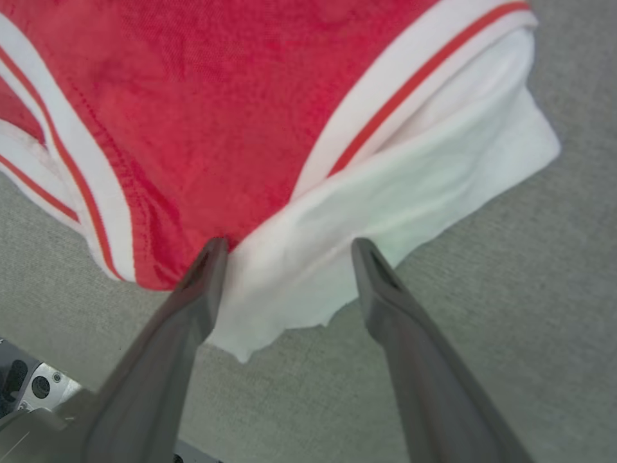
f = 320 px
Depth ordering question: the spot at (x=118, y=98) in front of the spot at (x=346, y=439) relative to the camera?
Yes.

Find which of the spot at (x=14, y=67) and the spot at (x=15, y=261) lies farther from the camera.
The spot at (x=15, y=261).

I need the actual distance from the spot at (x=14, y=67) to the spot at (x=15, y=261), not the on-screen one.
Approximately 8.4 centimetres.

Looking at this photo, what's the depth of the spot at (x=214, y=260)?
Approximately 9.3 centimetres.

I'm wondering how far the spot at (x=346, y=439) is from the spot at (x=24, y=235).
Approximately 17.0 centimetres.

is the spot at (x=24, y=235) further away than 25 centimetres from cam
No.

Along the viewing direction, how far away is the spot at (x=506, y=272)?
Approximately 12.5 centimetres.

